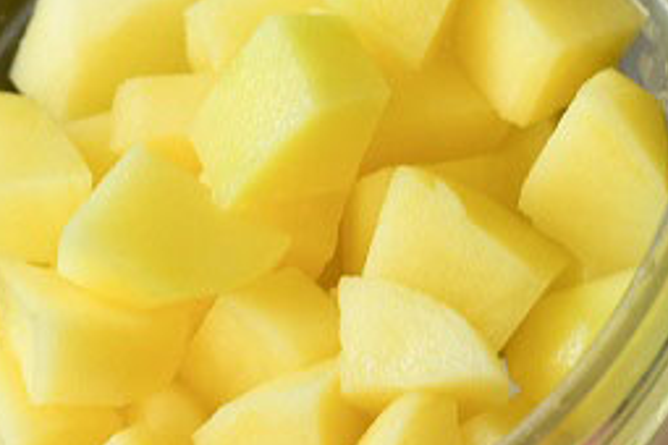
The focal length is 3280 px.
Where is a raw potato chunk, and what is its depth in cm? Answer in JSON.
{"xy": [161, 236], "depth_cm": 36.5}
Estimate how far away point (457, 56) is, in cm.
39.1
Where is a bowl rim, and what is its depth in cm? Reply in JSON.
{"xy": [577, 380], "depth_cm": 33.8}
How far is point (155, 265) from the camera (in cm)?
36.4
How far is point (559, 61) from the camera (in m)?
0.37
